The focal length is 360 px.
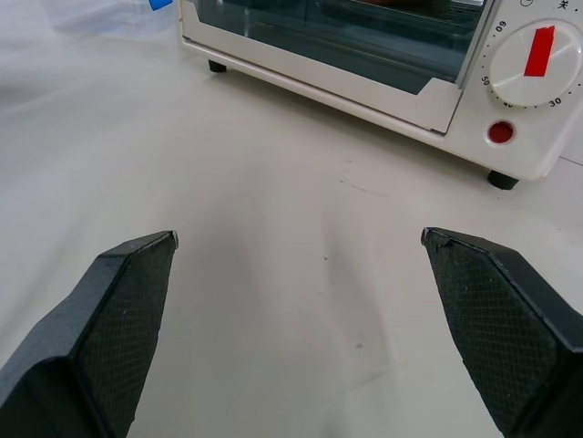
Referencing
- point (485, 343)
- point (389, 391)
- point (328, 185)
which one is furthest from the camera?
point (328, 185)

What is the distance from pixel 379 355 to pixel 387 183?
0.419 feet

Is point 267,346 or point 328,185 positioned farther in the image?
point 328,185

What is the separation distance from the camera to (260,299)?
6.50 inches

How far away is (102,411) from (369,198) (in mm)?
193

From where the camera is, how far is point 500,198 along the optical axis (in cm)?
23.4

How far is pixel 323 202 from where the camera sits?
0.733 feet

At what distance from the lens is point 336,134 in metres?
0.28

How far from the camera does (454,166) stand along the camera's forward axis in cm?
25.6

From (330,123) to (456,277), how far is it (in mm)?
226

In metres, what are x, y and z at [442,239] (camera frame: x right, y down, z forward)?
(0.041, 0.005, 0.095)

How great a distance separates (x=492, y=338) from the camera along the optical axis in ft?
0.23

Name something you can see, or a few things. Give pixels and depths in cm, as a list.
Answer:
- timer knob [533,54]: 18.3 cm

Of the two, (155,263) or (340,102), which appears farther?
(340,102)

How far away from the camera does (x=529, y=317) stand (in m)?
0.06

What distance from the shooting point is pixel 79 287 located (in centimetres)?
6.7

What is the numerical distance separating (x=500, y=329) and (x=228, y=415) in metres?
0.09

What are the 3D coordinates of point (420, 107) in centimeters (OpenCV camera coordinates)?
(8.7, -7.3, 23.3)
